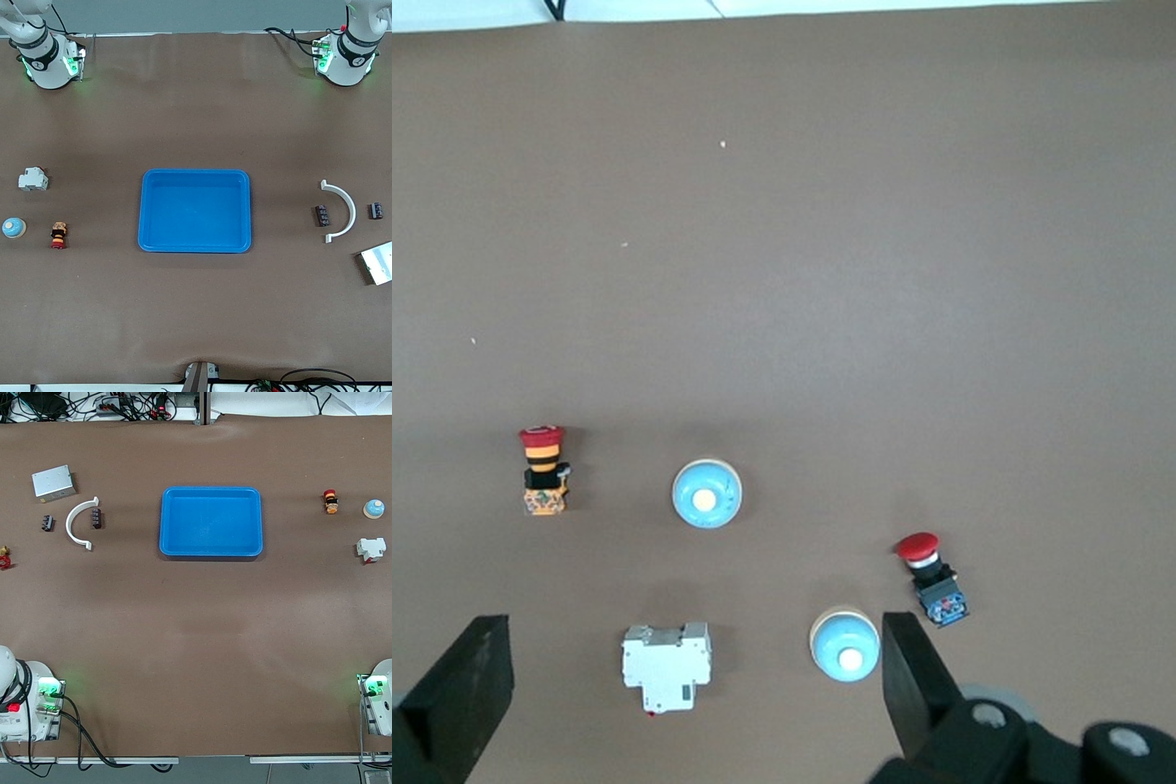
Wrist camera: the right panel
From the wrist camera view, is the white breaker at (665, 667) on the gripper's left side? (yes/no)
Yes.
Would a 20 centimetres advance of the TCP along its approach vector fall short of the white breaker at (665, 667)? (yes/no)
Yes.
